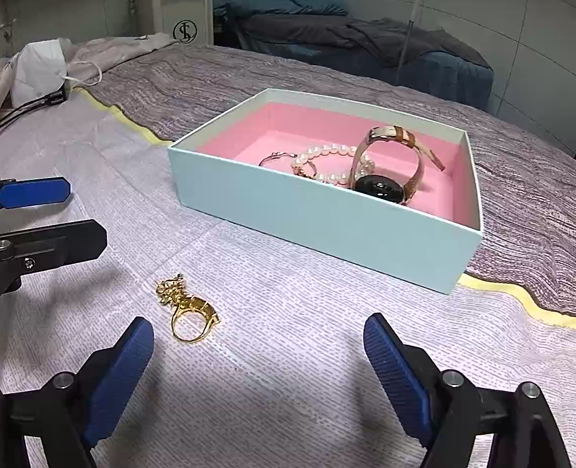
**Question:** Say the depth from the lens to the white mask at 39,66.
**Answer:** about 12.1 inches

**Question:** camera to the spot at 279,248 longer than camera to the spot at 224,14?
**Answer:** no

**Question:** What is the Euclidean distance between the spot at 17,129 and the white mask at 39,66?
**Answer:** about 4.5 inches

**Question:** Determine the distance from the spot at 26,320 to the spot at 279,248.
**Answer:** about 6.6 inches

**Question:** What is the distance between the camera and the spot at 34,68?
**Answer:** about 12.0 inches

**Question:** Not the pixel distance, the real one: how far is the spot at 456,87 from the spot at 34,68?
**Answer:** about 43.9 inches

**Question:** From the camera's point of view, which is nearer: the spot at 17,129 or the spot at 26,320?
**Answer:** the spot at 26,320

